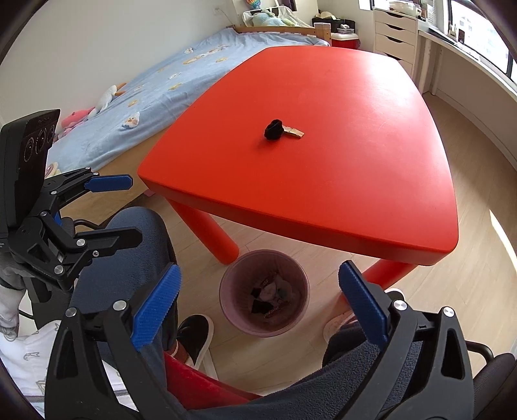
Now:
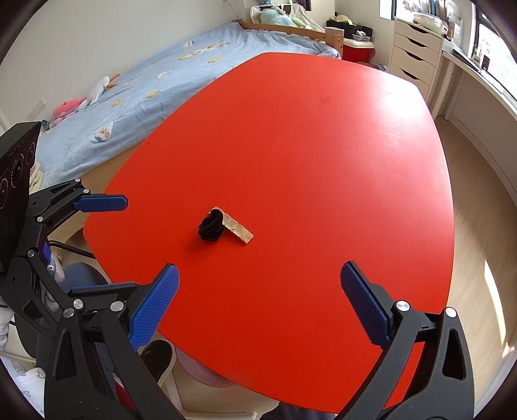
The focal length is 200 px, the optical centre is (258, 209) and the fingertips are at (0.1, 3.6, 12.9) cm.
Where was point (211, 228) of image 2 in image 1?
[276, 127]
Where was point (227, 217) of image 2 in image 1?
[283, 126]
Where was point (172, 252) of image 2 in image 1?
[243, 154]
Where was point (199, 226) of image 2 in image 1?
[265, 130]
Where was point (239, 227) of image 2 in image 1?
[292, 129]
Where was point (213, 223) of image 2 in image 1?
[275, 125]
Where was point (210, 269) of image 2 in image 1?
[278, 154]
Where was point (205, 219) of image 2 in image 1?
[268, 126]
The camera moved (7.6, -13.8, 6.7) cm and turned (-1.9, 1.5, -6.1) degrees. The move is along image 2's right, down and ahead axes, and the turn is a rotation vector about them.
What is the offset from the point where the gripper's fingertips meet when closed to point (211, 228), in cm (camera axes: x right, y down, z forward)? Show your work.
Match in image 1: (276, 127)
Lens distortion: too large to triangulate
Depth ~ 19.2 cm
Right of the camera = (x - centre x) * depth / focal length = (211 - 258) * 19.2 / 200 = -4.5 cm
Down from the camera = (y - centre y) * depth / focal length = (228 - 209) * 19.2 / 200 = 1.8 cm
From the fingertips = (right, down, depth) - fingertips = (-4.5, 1.8, 19.2) - (0.1, 3.6, 12.9) = (-4.6, -1.8, 6.3) cm
Between the fingers? no
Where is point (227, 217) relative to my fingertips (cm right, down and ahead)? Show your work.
Match in image 1: (283, 126)
Lens distortion: too large to triangulate
Depth ~ 21.1 cm
Right of the camera = (x - centre x) * depth / focal length = (227 - 258) * 21.1 / 200 = -3.3 cm
Down from the camera = (y - centre y) * depth / focal length = (217 - 209) * 21.1 / 200 = 0.8 cm
From the fingertips = (right, down, depth) - fingertips = (-3.3, 0.8, 21.1) - (0.1, 3.6, 12.9) = (-3.4, -2.8, 8.2) cm
Between the fingers? no
